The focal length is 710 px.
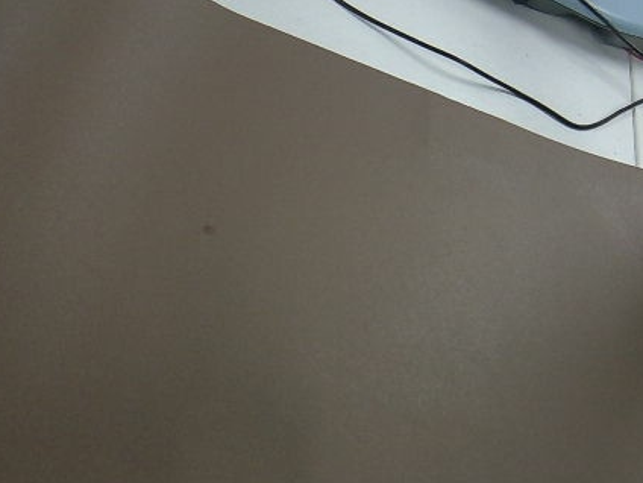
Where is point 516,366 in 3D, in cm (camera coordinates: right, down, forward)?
(7.9, 5.0, 27.8)

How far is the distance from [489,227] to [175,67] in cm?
15.1

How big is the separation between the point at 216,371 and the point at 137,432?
0.106 ft

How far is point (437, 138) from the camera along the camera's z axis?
1.083 ft

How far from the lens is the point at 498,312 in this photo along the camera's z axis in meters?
0.289

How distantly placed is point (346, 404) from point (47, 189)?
131 millimetres

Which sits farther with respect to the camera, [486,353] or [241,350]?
[486,353]

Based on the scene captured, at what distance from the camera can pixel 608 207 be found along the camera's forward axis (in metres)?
0.340

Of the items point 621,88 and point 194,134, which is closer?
point 194,134

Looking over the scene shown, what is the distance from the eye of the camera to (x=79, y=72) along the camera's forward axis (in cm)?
28.8

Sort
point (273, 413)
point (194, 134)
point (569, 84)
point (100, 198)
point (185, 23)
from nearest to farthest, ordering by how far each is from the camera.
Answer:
point (273, 413) < point (100, 198) < point (194, 134) < point (185, 23) < point (569, 84)

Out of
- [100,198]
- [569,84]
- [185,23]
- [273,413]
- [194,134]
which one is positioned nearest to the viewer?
[273,413]

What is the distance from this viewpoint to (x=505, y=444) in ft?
0.850

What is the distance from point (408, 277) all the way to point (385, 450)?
0.238 feet

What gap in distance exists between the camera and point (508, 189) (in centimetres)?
32.7

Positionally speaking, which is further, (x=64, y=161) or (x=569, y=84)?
(x=569, y=84)

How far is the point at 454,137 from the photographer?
0.334 m

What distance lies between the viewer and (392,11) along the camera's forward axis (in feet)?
1.750

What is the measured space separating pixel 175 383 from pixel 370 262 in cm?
9.2

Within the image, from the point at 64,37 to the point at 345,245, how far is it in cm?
14.0

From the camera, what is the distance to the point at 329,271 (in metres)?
0.276

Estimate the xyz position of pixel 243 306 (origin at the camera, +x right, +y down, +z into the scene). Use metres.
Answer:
(-0.028, 0.023, 0.257)

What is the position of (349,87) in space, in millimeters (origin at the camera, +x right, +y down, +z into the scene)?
(13, -71, 329)
